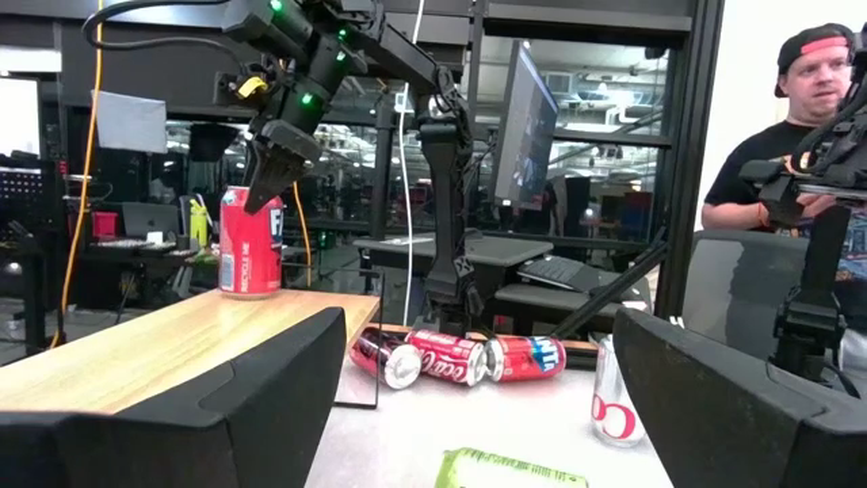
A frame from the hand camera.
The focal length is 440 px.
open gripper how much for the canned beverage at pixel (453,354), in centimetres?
6.2 centimetres.
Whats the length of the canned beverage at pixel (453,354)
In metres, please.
0.102 metres.
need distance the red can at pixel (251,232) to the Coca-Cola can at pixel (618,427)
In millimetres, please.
476 millimetres.
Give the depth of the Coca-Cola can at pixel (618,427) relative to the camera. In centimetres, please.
51.3 centimetres.
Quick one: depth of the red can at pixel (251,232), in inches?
18.9 inches.
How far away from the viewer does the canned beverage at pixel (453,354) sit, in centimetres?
64.7 centimetres.
